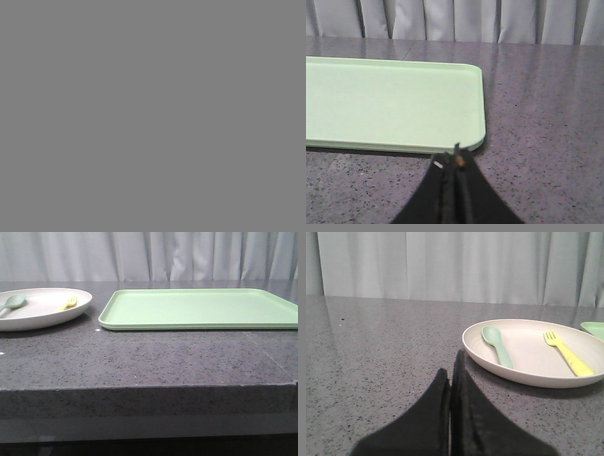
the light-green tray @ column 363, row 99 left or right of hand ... left
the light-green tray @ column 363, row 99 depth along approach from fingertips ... 0.287 m
